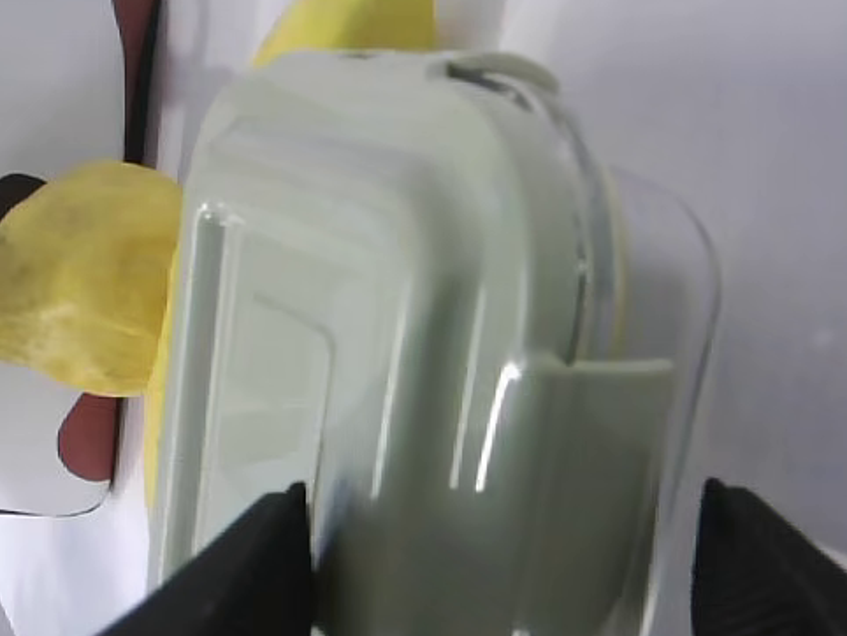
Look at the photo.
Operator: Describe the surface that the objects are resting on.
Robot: The objects are on a plain, whitish surface.
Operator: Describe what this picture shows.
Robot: A pale green plastic container fills the middle of the view, with yellow objects and some brown and black items to its left and dark gripper fingers at the bottom edge.
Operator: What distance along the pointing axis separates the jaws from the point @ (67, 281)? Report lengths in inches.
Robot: 5.4
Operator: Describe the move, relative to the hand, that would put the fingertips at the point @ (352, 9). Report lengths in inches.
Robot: left: 1.1; up: 2.6; forward: 3.7
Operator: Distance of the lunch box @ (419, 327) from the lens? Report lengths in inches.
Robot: 3.6
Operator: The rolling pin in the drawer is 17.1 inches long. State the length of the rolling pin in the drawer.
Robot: The rolling pin in the drawer is 17.1 inches long.
